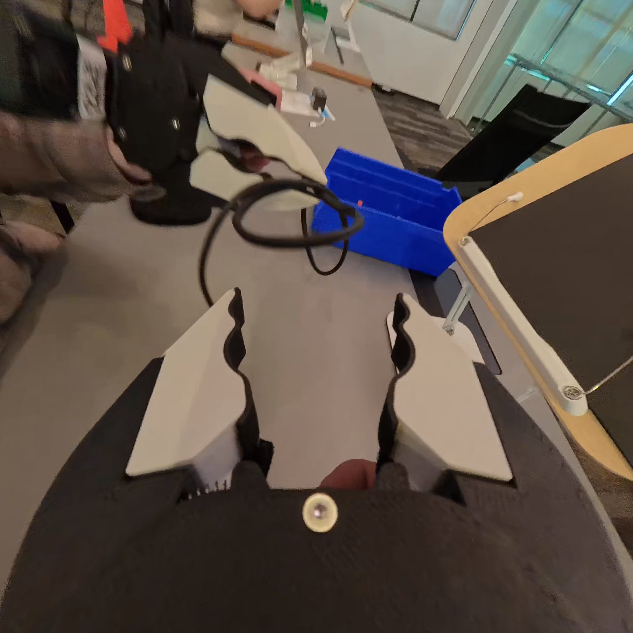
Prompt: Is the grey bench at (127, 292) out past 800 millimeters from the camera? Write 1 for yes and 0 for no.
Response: 0

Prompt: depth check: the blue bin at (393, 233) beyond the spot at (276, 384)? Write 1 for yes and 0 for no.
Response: 1

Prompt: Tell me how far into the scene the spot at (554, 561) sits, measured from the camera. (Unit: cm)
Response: About 4.7 centimeters.

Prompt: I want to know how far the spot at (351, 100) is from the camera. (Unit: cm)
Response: About 136.3 centimeters.

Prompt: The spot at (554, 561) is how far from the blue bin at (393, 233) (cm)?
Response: About 51.3 centimeters.

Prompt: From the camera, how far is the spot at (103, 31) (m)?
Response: About 2.754 meters.

